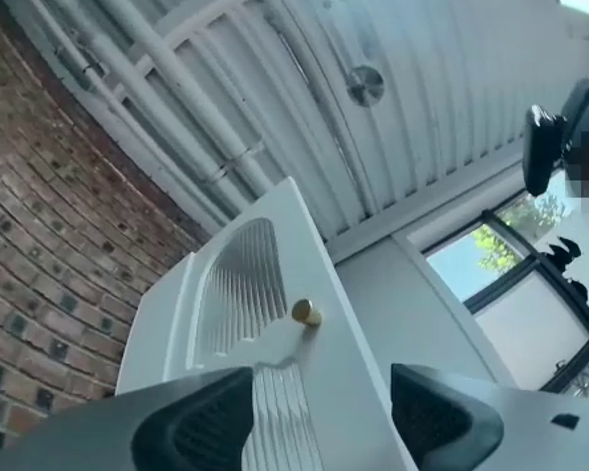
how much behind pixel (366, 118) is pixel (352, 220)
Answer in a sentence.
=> The depth of pixel (352, 220) exceeds that of pixel (366, 118) by 0.52 m.
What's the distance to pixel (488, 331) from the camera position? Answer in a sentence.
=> Pixel (488, 331) has a depth from the camera of 0.98 m.
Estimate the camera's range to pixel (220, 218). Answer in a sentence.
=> The estimated depth of pixel (220, 218) from the camera is 1.22 m.
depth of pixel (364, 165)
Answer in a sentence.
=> The z-distance from the camera to pixel (364, 165) is 1.57 m.
